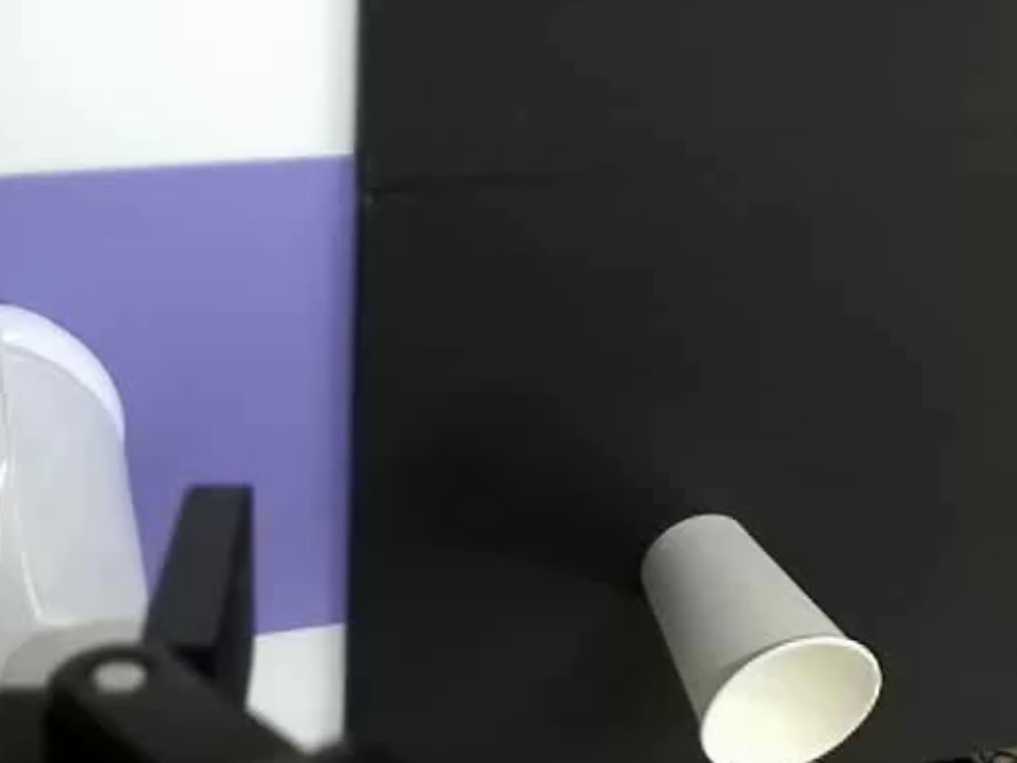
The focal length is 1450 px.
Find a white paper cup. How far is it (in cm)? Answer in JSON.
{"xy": [741, 615], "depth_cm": 67.3}
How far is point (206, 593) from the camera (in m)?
0.130
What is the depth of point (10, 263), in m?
0.574
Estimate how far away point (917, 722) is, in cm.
90.8
